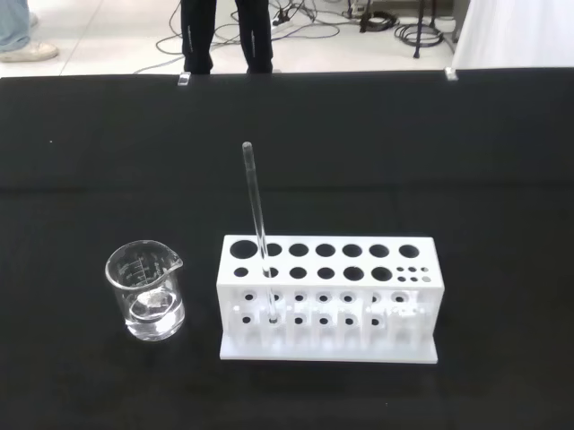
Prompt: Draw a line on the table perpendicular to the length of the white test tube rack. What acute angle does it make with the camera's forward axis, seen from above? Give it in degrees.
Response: Around 2°

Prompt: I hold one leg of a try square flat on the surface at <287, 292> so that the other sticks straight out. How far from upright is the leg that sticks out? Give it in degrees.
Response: Around 80°

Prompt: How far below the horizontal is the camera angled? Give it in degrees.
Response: Around 43°

